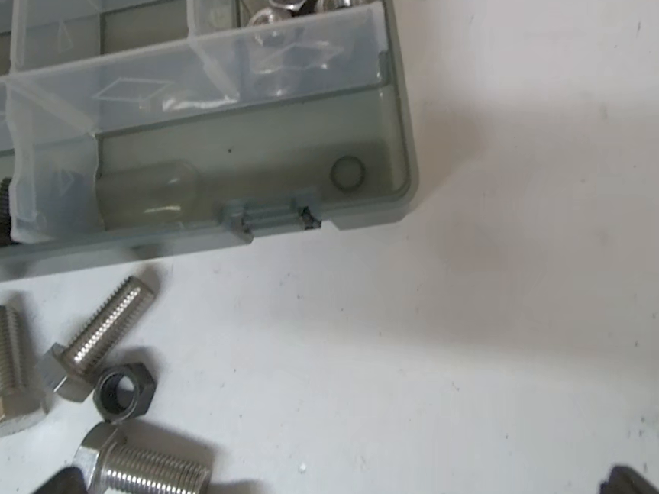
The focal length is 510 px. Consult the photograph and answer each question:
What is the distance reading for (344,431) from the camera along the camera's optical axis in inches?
8.31

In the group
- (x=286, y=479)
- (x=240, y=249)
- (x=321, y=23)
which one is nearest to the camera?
(x=321, y=23)

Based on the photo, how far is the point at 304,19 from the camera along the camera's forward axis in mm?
181

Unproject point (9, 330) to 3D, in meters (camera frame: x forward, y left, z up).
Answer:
(0.233, 0.142, -0.034)

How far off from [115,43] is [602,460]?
28.1cm

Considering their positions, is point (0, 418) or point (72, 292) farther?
point (72, 292)

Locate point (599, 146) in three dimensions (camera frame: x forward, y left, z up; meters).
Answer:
(0.216, -0.116, 0.041)

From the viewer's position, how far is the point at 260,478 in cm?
21.3

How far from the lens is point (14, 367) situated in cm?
22.6

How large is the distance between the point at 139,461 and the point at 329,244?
0.367 ft

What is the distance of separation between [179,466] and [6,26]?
0.731 ft

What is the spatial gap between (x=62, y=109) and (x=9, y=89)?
2.3cm

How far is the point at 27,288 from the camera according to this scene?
9.62 inches

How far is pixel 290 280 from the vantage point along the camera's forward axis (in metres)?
0.226

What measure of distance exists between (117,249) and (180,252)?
27 mm

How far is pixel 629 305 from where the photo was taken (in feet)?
0.665

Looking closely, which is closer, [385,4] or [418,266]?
[385,4]

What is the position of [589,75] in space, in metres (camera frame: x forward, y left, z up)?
(0.222, -0.116, 0.071)

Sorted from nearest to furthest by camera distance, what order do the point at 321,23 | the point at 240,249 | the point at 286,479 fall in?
the point at 321,23 < the point at 286,479 < the point at 240,249

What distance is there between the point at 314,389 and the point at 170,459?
2.51 inches

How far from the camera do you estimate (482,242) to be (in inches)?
8.50

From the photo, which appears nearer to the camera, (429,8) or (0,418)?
(0,418)

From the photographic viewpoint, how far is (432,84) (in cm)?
23.2
